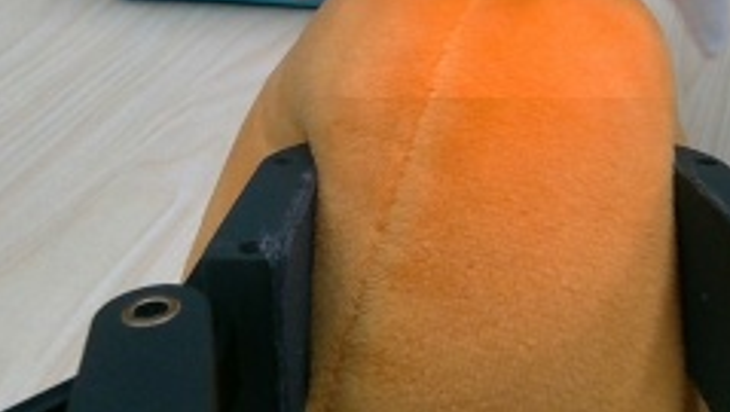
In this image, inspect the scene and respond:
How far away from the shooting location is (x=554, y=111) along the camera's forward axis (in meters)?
0.09

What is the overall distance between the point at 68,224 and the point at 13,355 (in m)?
0.05

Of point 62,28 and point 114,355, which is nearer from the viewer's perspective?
point 114,355

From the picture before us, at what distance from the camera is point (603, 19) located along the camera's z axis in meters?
0.09

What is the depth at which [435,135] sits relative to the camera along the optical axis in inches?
3.37

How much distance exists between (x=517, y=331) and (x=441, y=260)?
12mm

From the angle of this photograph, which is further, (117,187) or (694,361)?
(117,187)

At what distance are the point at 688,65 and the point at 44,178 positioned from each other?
270 millimetres

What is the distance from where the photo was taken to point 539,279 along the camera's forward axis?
8.1 cm

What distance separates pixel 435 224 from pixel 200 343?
0.103ft

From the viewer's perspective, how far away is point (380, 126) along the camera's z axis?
0.09 meters

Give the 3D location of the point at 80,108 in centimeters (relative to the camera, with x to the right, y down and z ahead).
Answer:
(-11.5, -4.0, 27.8)

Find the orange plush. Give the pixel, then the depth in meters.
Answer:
[484, 224], 0.082 meters

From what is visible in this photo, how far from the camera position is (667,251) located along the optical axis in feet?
0.28

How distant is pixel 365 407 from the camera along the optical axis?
0.265ft

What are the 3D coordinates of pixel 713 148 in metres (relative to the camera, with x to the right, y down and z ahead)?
(0.138, -0.023, 0.250)

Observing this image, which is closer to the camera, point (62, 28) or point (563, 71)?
point (563, 71)

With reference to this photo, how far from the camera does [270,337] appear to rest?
0.248ft
